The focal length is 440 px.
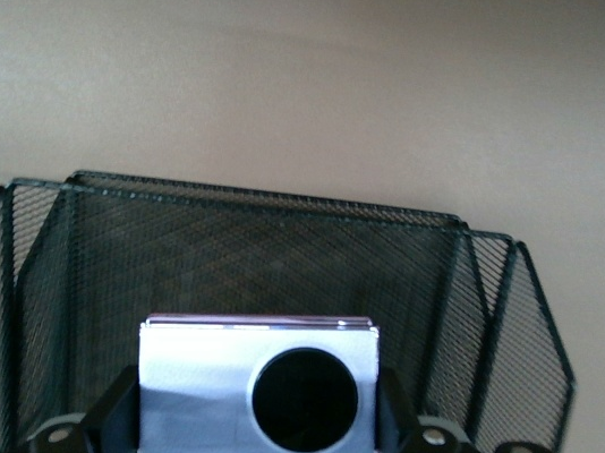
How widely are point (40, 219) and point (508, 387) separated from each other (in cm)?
24.6

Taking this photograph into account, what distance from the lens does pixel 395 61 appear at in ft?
0.88

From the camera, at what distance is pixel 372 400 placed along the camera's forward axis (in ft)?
0.45

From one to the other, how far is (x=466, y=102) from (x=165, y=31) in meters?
0.19

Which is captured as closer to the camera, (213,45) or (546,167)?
(213,45)

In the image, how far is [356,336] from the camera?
0.14 m

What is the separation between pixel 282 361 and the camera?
0.13m

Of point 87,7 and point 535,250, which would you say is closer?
point 87,7

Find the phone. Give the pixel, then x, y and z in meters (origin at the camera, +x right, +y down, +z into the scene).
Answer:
(212, 404), at (-0.028, 0.055, 0.133)

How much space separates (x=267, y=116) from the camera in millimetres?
264

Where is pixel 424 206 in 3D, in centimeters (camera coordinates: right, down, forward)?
(7.8, -1.3, 28.5)

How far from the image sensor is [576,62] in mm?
281

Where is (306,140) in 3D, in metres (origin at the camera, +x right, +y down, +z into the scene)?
(0.002, -0.052, 0.269)

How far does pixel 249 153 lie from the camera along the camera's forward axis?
266 millimetres

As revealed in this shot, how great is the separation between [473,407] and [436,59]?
0.20 m

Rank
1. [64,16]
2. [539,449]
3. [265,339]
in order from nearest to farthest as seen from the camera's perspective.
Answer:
[539,449] → [265,339] → [64,16]

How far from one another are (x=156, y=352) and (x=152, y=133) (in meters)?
0.16

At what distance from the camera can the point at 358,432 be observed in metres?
0.14
